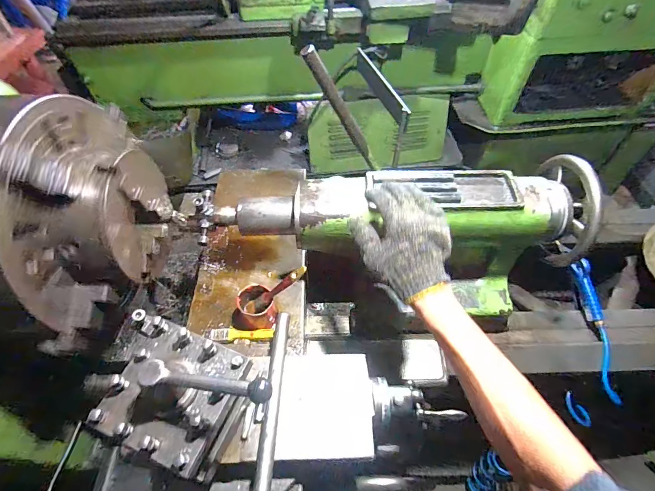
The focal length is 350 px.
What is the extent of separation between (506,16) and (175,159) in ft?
4.448

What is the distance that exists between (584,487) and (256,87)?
1.746 metres

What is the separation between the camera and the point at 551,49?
1.271 metres

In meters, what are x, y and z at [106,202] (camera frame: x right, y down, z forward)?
(-0.322, -0.063, 0.514)

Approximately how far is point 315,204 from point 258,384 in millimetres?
312

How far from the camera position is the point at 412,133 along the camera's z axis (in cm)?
165.5

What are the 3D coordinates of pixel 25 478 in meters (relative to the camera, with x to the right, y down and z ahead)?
(-1.014, 0.781, 1.186)

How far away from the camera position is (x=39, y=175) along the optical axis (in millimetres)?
469

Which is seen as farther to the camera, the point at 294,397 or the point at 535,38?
the point at 535,38

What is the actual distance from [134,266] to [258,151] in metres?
1.321

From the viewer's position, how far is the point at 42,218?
0.480 meters

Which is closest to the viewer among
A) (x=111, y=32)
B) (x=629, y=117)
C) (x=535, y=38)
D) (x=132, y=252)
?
(x=132, y=252)

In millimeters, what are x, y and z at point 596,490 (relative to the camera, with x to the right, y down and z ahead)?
(219, 200, 288)

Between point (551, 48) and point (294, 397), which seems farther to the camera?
point (551, 48)

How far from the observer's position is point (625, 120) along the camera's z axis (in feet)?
5.018

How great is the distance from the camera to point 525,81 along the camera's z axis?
1.349 meters

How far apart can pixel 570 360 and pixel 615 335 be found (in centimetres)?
21.5

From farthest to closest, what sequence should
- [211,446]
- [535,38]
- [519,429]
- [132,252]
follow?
1. [535,38]
2. [132,252]
3. [211,446]
4. [519,429]

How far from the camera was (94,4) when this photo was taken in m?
1.368

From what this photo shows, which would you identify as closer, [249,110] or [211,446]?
[211,446]

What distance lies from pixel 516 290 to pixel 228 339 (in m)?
0.723

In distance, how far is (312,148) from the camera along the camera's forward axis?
1.639m

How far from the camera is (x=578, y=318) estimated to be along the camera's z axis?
754mm
